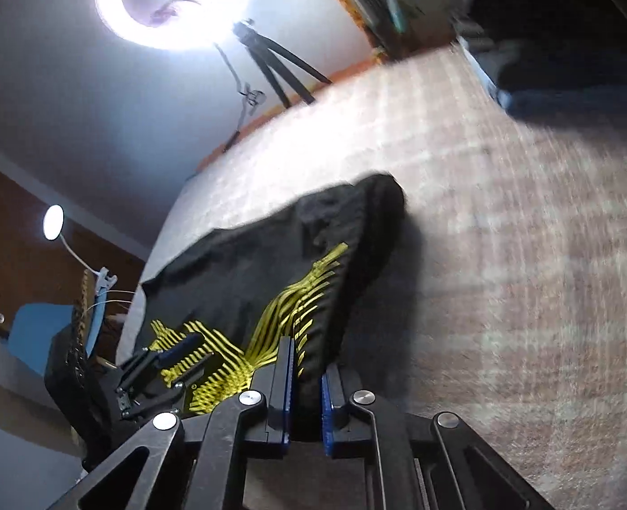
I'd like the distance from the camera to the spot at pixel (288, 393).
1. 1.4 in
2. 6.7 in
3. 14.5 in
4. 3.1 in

4.

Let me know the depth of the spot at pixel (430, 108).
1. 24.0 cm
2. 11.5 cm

1.

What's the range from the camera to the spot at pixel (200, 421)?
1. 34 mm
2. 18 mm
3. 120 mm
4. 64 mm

4.

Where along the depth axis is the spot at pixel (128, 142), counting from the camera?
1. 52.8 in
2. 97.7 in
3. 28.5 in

3.

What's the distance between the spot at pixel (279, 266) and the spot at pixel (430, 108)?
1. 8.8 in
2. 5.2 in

1.

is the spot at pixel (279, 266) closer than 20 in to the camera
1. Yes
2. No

1.

